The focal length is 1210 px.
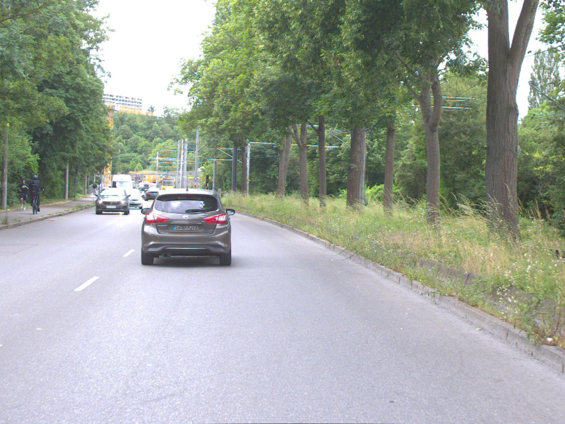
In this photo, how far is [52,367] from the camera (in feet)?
33.6

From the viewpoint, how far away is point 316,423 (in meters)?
7.86

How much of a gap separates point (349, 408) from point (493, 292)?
6.85m

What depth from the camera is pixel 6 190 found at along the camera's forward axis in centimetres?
6062

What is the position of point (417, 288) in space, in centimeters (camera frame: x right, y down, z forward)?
(212, 119, 1896)

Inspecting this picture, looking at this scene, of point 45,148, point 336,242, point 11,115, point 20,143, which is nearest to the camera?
point 336,242

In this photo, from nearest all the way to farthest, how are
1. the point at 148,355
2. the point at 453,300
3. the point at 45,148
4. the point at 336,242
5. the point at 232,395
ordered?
the point at 232,395 → the point at 148,355 → the point at 453,300 → the point at 336,242 → the point at 45,148

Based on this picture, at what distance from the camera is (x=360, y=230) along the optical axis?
31.5 meters

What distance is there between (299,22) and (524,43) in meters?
4.84

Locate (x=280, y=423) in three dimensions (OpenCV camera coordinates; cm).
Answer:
(-2, 136, 784)

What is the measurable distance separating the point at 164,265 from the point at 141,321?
9.70 meters

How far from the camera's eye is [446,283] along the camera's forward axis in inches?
663

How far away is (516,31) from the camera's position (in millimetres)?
24710

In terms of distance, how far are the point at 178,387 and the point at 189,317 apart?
16.8 feet

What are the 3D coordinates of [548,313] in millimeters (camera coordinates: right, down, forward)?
(2815, 1063, 12792)

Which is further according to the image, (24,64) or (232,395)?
(24,64)

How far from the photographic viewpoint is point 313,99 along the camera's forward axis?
4448cm

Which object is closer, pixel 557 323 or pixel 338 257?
pixel 557 323

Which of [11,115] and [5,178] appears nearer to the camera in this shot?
[11,115]

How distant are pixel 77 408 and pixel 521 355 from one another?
15.2 feet

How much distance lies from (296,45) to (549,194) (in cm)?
4550

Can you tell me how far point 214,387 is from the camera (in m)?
9.36

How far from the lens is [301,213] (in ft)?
163
